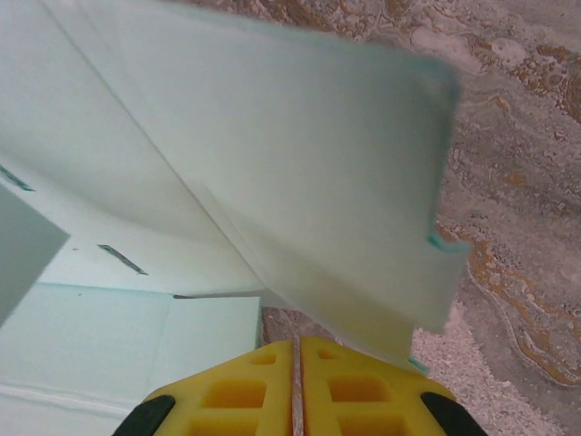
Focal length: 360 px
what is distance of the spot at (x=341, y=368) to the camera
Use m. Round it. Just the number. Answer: 0.07
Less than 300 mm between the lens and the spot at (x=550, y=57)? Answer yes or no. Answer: Yes.
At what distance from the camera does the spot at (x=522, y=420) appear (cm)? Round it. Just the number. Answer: 16
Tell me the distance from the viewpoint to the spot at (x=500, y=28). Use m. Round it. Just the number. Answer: 0.18
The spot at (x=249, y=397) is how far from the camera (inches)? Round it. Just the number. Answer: 3
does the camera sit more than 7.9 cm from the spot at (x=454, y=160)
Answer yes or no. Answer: Yes.
